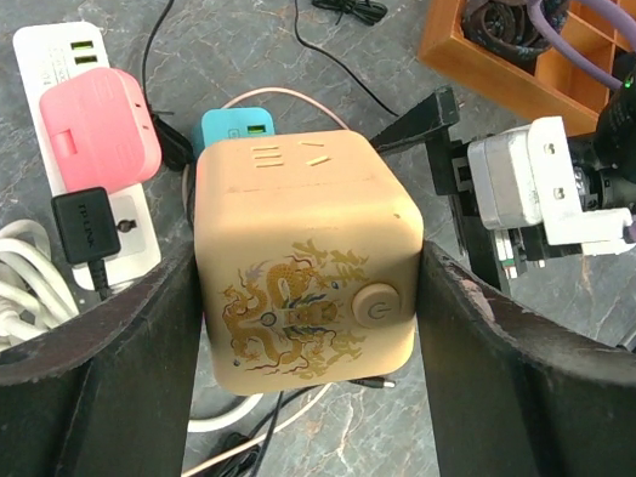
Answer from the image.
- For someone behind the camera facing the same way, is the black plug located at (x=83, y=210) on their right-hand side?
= no
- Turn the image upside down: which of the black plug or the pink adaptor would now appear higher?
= the black plug
